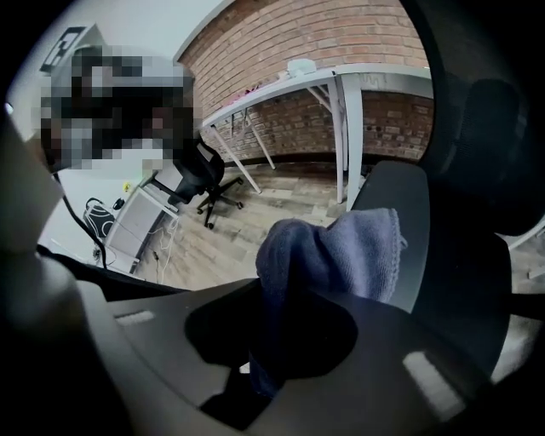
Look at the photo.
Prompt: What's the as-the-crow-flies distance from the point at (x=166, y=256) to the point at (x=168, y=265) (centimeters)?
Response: about 16.8cm

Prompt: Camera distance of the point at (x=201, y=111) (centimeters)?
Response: about 108.1cm

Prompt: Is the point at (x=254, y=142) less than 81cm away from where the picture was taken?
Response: no

